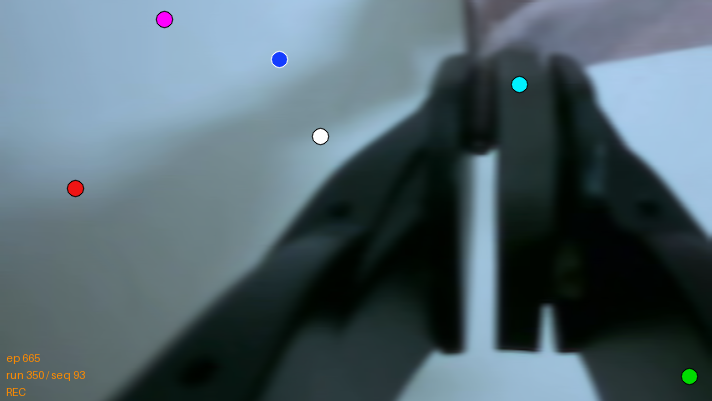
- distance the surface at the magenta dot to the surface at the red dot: 0.075 m
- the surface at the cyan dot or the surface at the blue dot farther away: the surface at the blue dot
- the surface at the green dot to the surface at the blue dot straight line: 0.182 m
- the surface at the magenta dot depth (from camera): 0.249 m
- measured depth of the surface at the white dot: 0.224 m
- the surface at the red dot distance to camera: 0.282 m
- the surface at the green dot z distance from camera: 0.066 m
